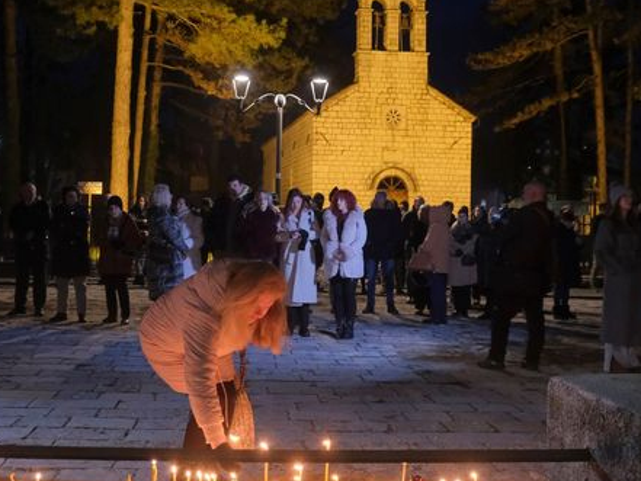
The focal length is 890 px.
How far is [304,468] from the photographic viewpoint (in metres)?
5.13

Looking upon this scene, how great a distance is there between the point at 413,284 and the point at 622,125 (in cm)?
2642

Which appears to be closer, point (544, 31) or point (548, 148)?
point (544, 31)

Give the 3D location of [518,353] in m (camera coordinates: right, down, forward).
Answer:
(2.18, 1.25, 9.91)

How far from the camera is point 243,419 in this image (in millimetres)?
4611

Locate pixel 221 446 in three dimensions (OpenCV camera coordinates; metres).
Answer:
(-0.40, 0.83, 3.60)

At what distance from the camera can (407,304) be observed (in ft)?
51.4

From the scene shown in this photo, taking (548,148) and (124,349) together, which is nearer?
(124,349)

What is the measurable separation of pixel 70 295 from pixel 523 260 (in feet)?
32.9

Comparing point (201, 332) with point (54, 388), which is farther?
point (54, 388)

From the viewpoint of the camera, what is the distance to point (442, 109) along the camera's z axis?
3765 centimetres

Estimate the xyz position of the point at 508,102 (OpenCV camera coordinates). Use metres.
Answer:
(8.60, -6.33, 41.03)

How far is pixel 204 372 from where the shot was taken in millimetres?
3799

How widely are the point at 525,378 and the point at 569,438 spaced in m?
5.44

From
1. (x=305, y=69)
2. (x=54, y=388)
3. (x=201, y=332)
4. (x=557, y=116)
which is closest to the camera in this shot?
(x=201, y=332)

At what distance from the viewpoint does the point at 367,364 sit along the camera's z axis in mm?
9099

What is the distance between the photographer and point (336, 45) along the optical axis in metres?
48.8

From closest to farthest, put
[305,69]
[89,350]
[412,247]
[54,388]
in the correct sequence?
[54,388]
[89,350]
[412,247]
[305,69]

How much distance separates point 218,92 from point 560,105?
57.0 feet

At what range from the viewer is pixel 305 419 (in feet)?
21.0

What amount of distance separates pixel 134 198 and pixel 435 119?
16094 mm

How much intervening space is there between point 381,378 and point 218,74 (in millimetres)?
22246

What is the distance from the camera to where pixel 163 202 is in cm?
1084
